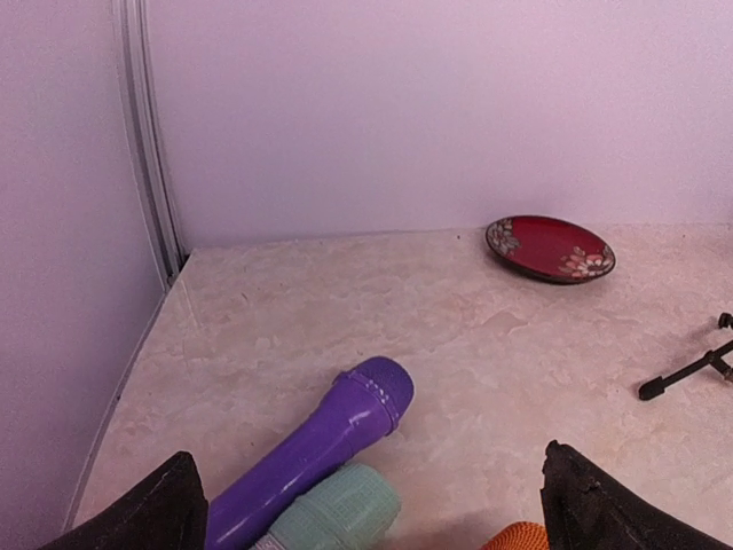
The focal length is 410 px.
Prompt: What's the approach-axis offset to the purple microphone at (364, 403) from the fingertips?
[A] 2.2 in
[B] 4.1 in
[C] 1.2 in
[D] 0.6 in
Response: [B]

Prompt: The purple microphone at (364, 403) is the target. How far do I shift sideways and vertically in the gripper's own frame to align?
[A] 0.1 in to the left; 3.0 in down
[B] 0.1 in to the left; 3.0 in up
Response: [A]

